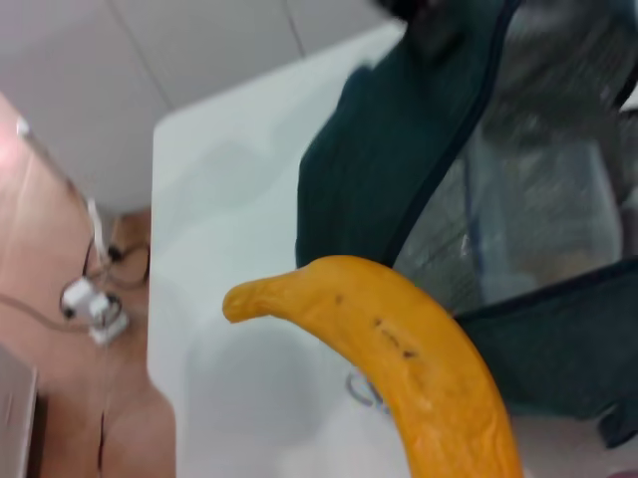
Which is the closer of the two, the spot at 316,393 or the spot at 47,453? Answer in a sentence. The spot at 316,393 is in front.
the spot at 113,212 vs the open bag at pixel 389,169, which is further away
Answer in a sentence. The spot at 113,212 lies farther out.
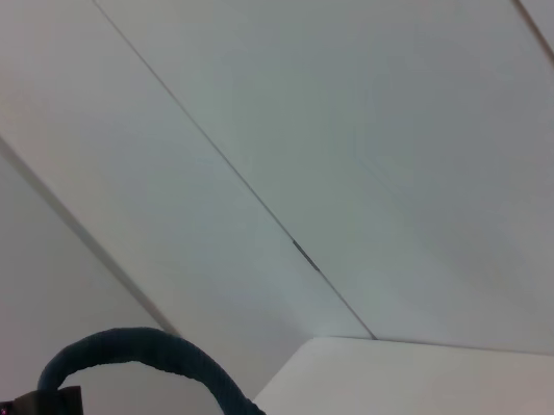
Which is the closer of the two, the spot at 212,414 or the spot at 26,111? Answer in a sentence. The spot at 26,111 is in front.
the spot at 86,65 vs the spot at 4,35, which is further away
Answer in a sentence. The spot at 4,35 lies farther out.
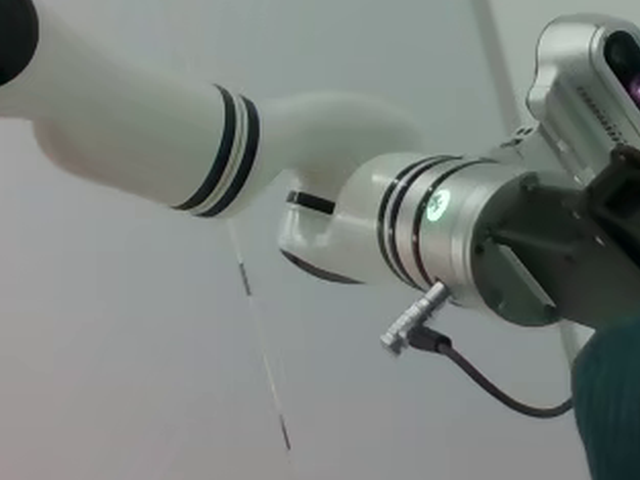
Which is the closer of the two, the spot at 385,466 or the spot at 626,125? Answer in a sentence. The spot at 626,125 is in front.
